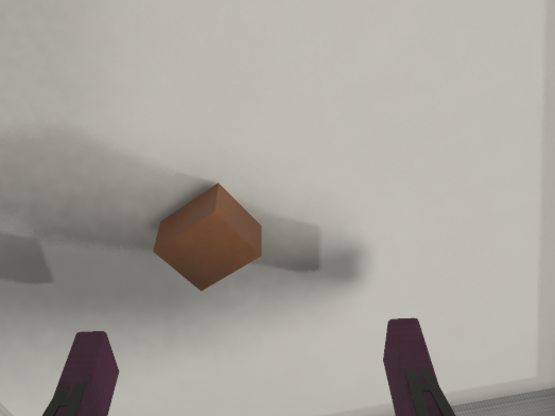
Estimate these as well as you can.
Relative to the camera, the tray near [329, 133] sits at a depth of 14 centimetres.
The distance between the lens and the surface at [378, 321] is 19 centimetres.
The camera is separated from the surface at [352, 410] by 23 centimetres.
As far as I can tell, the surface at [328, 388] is 22 centimetres from the camera.
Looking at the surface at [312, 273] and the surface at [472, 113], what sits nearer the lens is the surface at [472, 113].
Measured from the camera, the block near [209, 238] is 15 centimetres away.
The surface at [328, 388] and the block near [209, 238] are 10 centimetres apart.
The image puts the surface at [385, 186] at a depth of 16 centimetres.
